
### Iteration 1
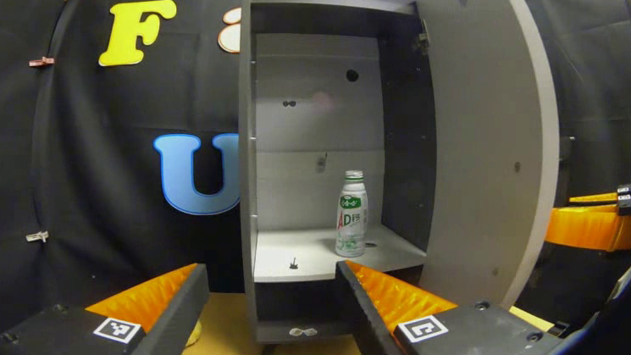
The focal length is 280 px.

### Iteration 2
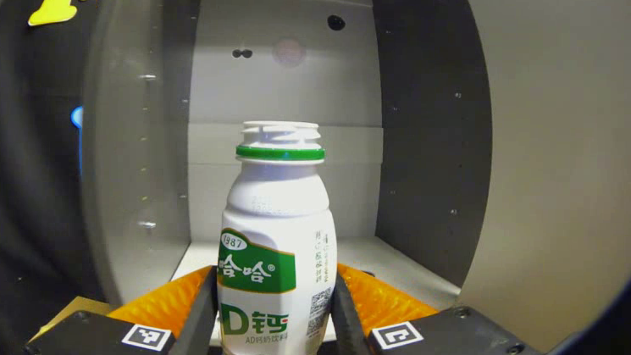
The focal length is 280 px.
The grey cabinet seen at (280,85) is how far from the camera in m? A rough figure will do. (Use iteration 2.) 0.44 meters
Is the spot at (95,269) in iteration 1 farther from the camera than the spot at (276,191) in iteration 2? yes
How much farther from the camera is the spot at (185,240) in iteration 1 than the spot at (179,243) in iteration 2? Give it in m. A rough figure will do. 0.46 meters
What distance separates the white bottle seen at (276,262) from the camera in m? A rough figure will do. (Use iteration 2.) 0.10 meters
